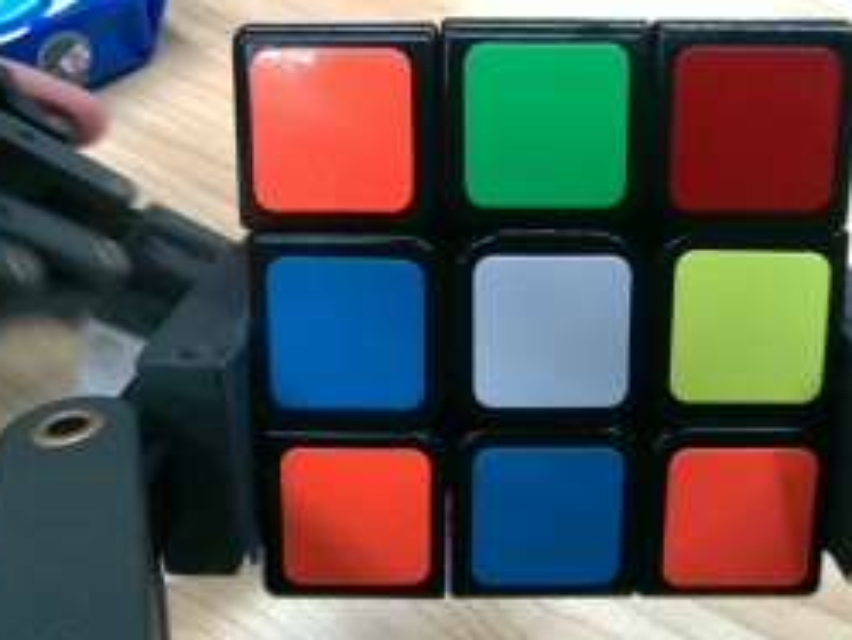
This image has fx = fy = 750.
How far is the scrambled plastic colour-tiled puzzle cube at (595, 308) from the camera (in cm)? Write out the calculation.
Actual size ≈ 5.9 cm
Edge pixels: (254, 308), (840, 308)
Apparent size = 840 - 254 = 586 px
Depth = focal length × actual size / apparent size = 750 × 5.9 / 586 = 7.6 cm
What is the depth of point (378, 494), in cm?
7.8
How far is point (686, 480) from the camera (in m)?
0.078
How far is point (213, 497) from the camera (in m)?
0.071
